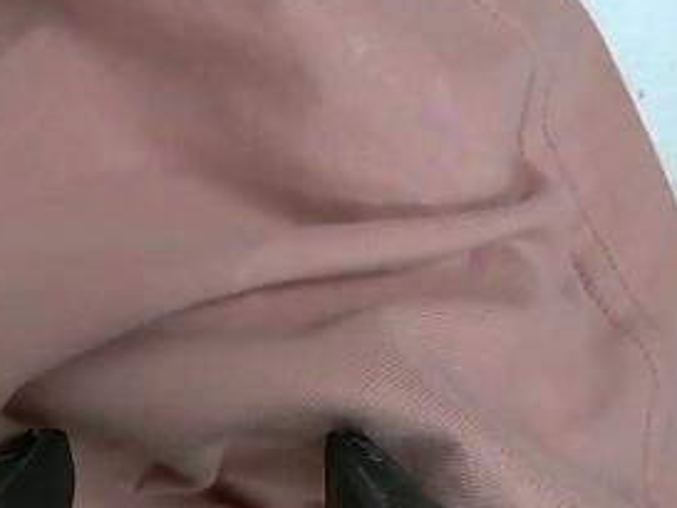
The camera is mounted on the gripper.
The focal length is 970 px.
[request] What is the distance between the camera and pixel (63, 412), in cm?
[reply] approximately 14.9 cm
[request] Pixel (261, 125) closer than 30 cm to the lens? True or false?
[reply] true
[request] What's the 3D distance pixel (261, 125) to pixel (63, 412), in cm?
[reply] approximately 5.5 cm
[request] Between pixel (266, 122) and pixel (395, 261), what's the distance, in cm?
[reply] approximately 3.1 cm
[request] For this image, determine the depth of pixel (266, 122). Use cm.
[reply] approximately 15.3 cm
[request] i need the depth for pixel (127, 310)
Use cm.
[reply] approximately 14.6 cm
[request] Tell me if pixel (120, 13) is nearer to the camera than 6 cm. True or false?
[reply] false
